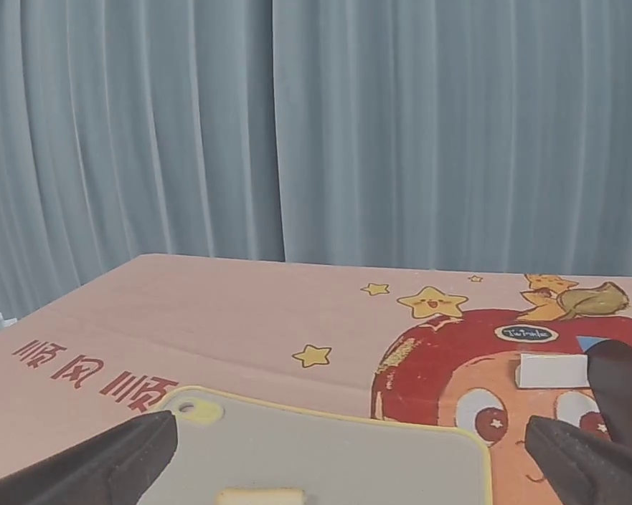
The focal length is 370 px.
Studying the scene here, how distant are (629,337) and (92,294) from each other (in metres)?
0.696

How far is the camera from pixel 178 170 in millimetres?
1204

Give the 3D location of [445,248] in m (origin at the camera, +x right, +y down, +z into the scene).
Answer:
(0.358, -0.008, 1.002)

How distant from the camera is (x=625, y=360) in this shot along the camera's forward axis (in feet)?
0.671

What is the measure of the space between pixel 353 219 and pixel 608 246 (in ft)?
2.408

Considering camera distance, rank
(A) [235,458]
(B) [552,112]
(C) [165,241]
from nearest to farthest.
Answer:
1. (A) [235,458]
2. (B) [552,112]
3. (C) [165,241]

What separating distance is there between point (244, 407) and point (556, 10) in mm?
1046

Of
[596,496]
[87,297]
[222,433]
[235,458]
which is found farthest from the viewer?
[87,297]

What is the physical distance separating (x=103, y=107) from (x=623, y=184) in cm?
170.2

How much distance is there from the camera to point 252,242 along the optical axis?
1.149 meters

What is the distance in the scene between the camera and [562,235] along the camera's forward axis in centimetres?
87.5

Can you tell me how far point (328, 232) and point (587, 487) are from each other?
1.038m

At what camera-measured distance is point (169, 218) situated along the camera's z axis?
127.9 cm

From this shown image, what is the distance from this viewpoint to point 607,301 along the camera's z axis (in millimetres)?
382

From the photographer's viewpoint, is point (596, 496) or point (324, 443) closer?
point (596, 496)

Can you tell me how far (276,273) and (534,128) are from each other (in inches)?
29.25

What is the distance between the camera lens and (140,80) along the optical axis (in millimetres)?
1125

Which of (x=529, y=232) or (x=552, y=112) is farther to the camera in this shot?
(x=529, y=232)

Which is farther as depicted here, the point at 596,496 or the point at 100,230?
the point at 100,230

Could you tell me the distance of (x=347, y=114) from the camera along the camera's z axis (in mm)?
958

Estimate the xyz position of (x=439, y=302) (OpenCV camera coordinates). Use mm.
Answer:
(147, 61, 431)

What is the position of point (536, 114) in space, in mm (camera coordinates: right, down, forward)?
(547, -346, 802)

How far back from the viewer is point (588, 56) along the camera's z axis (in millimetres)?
703
